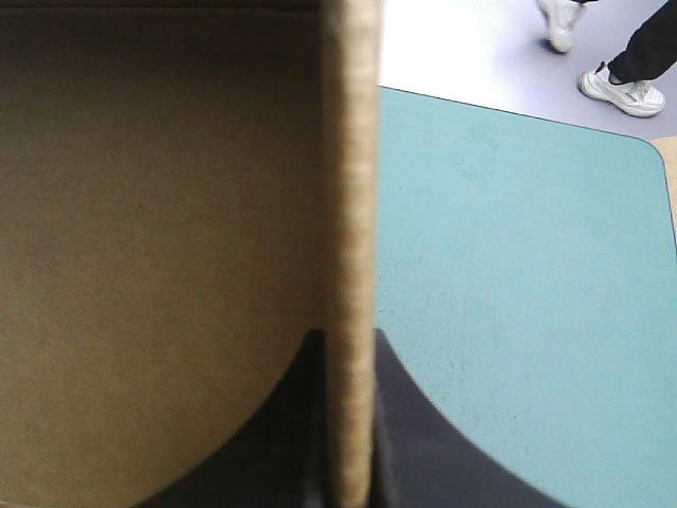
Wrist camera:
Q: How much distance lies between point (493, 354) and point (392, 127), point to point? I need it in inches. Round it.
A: 11 in
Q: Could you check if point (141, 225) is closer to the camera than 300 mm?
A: yes
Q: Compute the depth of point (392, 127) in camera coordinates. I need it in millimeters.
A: 608 mm
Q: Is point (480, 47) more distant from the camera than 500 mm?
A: yes
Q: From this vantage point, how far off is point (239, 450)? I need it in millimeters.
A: 72 mm
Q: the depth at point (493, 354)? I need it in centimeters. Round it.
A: 49 cm
